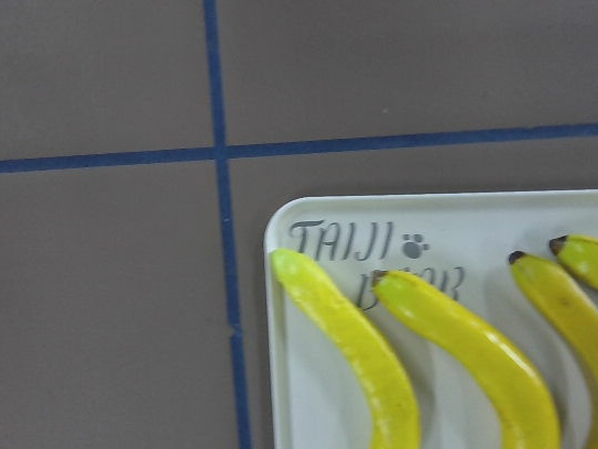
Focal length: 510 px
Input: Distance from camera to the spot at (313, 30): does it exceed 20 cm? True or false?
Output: True.
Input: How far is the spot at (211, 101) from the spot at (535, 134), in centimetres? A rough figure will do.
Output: 25
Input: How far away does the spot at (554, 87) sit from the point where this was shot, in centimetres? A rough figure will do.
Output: 39
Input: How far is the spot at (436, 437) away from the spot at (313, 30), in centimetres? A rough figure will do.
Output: 32
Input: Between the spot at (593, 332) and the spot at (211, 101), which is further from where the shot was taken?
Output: spot at (211, 101)
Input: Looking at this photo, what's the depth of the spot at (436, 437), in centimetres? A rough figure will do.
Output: 38
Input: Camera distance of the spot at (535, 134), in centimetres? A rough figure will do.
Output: 39
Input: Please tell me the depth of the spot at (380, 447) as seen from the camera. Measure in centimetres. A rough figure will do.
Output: 36
